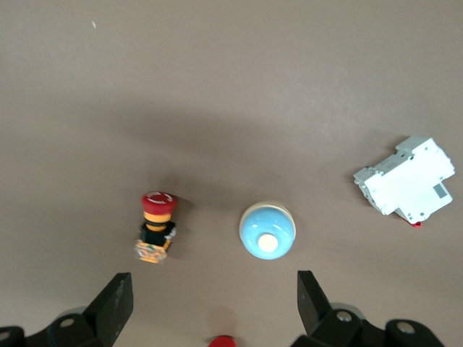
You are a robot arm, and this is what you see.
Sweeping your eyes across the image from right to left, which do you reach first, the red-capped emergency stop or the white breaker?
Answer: the white breaker
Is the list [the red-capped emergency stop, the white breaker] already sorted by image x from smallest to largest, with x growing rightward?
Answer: yes
